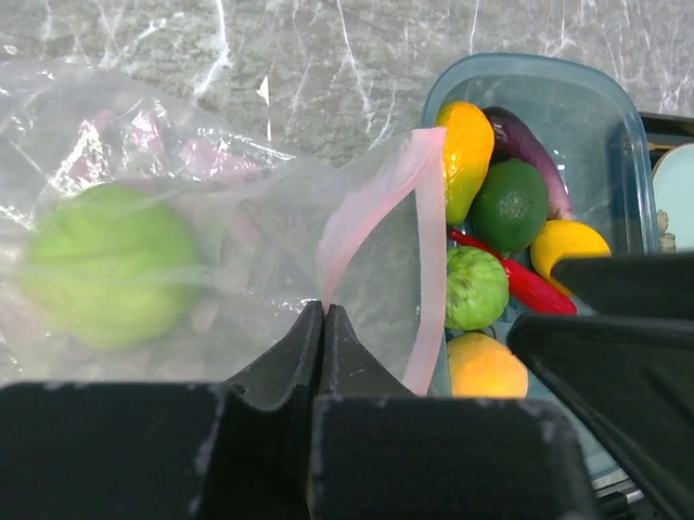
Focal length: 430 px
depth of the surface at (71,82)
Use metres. 0.306 metres
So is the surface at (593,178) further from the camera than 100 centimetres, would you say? no
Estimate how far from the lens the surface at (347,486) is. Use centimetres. 2.9 centimetres
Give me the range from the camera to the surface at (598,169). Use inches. 19.2 inches
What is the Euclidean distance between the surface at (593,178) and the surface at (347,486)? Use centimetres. 55.1 centimetres
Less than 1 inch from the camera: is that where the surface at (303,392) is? no
